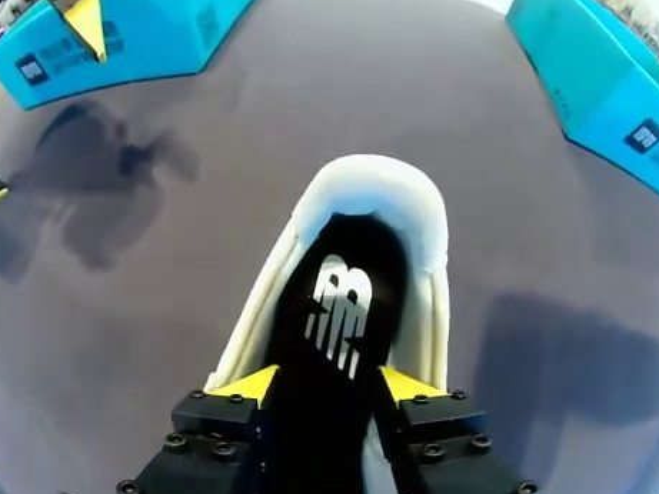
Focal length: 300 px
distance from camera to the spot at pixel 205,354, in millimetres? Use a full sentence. The spot at pixel 205,354 has a depth from the camera of 171 mm.
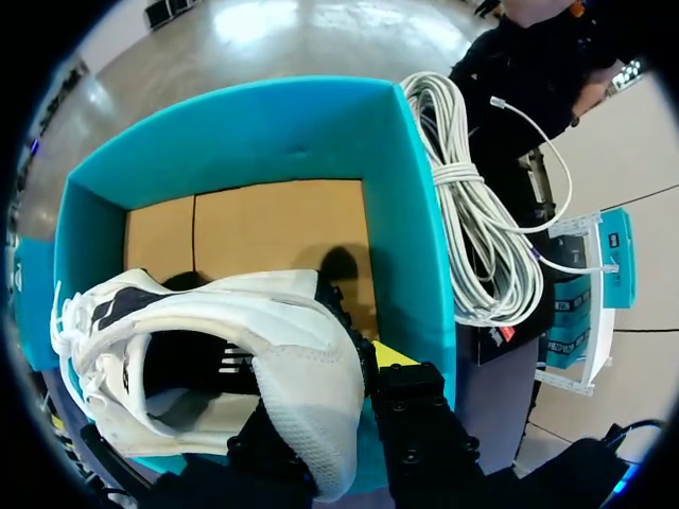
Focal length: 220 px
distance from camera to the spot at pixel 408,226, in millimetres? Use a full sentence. The spot at pixel 408,226 has a depth from the camera of 150 mm.
